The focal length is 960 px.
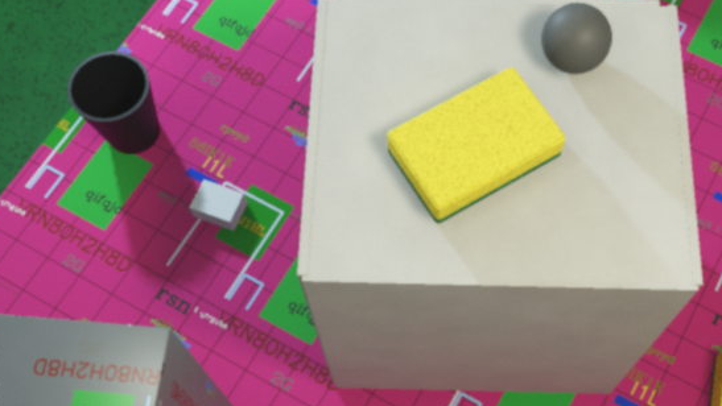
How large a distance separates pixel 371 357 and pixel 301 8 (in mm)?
412

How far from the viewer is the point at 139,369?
54.7cm

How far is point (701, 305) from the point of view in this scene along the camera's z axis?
83.7cm

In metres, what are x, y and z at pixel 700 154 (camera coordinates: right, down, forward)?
(0.323, -0.046, 0.898)

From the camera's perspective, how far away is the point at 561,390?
80.5 cm

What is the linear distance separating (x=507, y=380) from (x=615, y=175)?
25.1 centimetres

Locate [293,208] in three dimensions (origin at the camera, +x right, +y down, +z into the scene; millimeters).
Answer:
(-62, 6, 895)

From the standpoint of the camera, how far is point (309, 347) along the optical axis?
0.840 metres

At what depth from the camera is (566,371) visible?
744 mm

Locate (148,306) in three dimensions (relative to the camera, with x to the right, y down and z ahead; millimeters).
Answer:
(-188, 92, 863)

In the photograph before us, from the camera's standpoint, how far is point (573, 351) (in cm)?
69.1

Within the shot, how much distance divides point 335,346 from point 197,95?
13.88 inches

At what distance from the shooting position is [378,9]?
64.9cm

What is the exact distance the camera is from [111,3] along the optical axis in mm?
2084

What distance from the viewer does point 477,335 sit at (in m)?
0.663

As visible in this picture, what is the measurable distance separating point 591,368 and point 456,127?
261 mm
